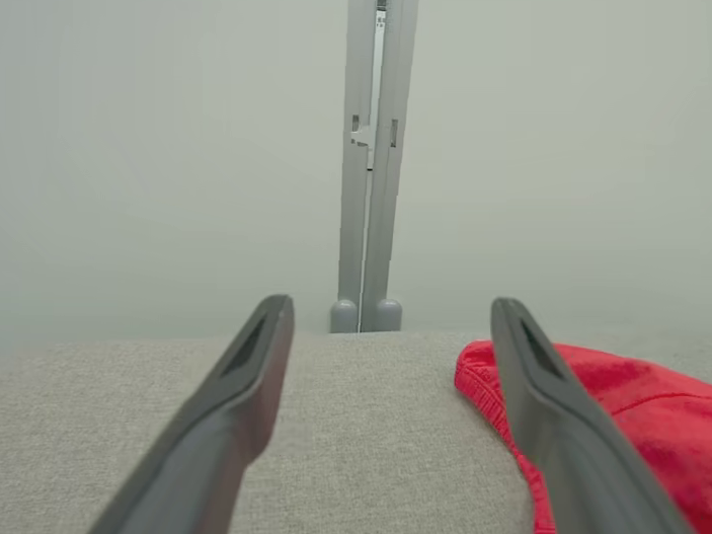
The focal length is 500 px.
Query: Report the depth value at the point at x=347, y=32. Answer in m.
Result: The camera is separated from the point at x=347, y=32 by 0.588m.
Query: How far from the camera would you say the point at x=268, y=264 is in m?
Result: The camera is separated from the point at x=268, y=264 by 0.698m.
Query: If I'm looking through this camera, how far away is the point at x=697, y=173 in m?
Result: From the viewpoint of this photo, the point at x=697, y=173 is 0.713m away.
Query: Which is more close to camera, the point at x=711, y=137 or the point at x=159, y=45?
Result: Depth-wise, of the point at x=711, y=137 and the point at x=159, y=45, the nearer is the point at x=159, y=45.
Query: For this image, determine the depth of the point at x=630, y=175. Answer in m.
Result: The distance between the lens and the point at x=630, y=175 is 0.702m.
